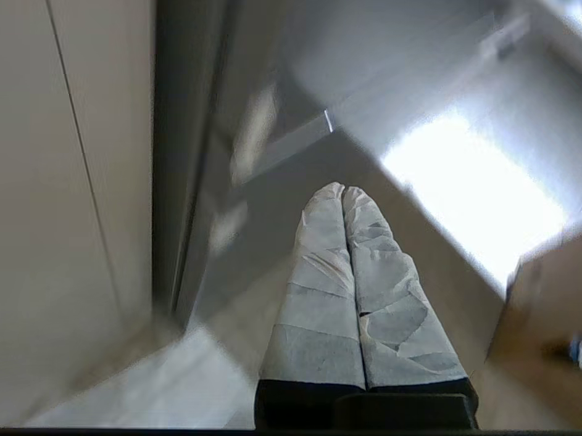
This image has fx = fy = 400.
Depth reading at the spot at pixel (129,171)? approx. 42.4 centimetres
Find the distance between the spot at pixel (266,200) and the camera. approx. 55.7 centimetres
Which is closer to where the photo was taken from, the spot at pixel (453,229) or the spot at pixel (186,309)? the spot at pixel (186,309)
How far is the spot at pixel (99,290) from where the picture was taken? approx. 59.5 centimetres
Compute the depth of the spot at pixel (116,184) in camera coordinates. approx. 42.5 centimetres
How far is the spot at pixel (10,69) from where the picture was taken? approx. 24.3 centimetres
